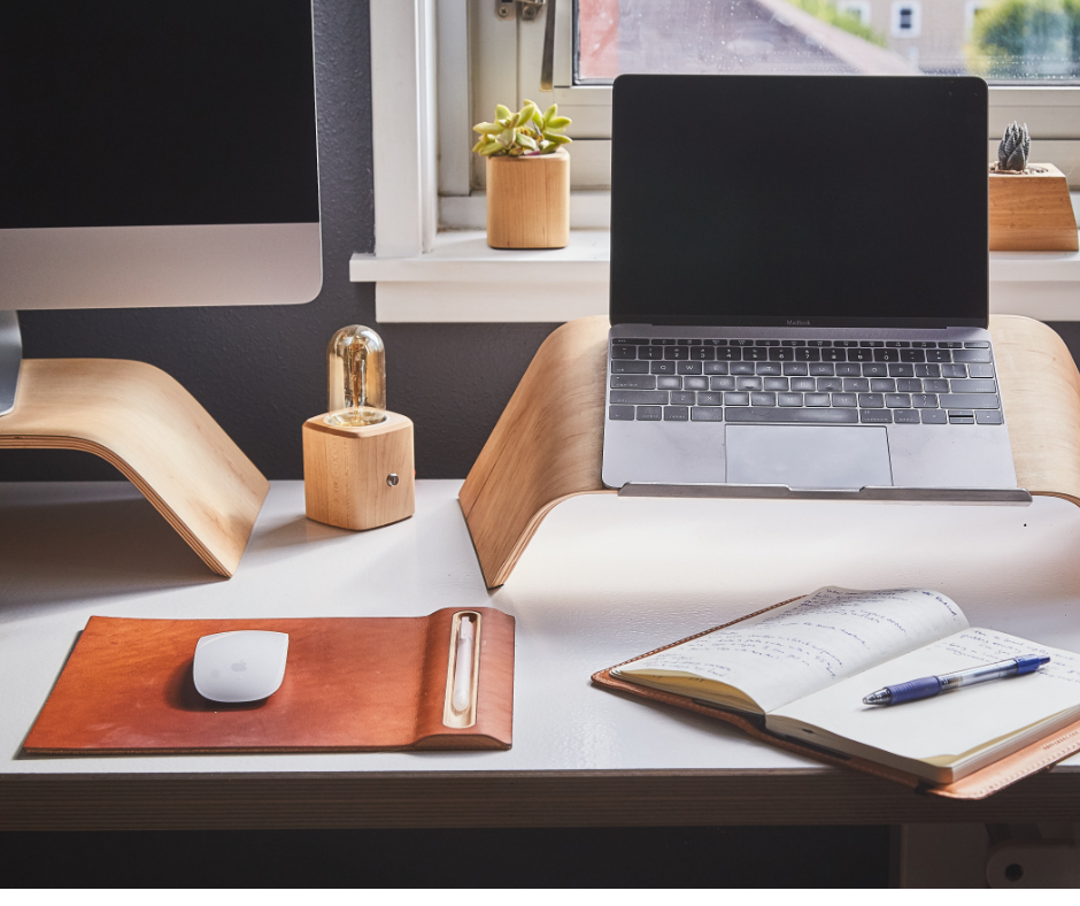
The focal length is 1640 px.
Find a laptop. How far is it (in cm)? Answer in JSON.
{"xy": [803, 289], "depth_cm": 119.6}
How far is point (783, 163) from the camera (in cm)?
119.3
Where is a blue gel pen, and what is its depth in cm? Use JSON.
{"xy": [955, 680], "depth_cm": 95.0}
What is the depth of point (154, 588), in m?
1.135
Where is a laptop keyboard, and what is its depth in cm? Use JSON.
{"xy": [801, 382], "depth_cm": 114.3}
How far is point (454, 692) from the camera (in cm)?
95.9
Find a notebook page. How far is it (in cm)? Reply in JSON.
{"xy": [810, 643], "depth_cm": 99.3}
